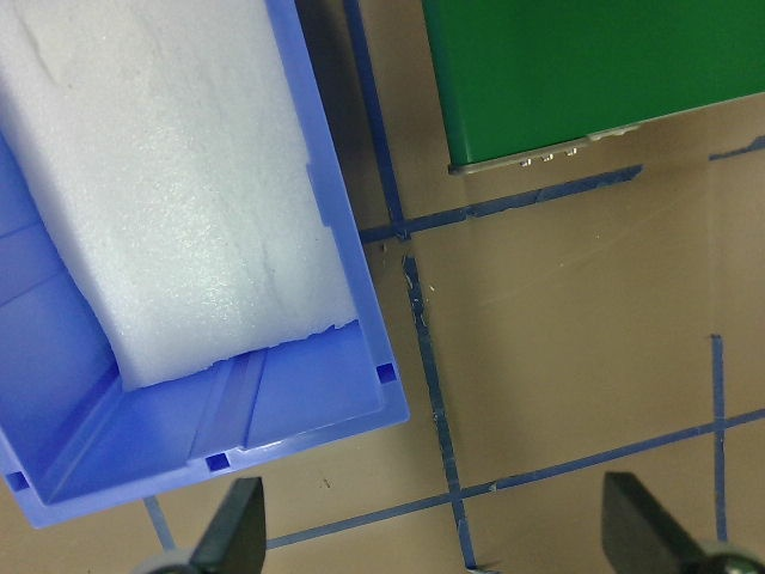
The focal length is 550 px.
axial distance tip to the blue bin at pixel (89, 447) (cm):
15.5
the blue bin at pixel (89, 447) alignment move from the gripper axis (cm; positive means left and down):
18.4, 5.1
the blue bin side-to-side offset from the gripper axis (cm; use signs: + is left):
18.4
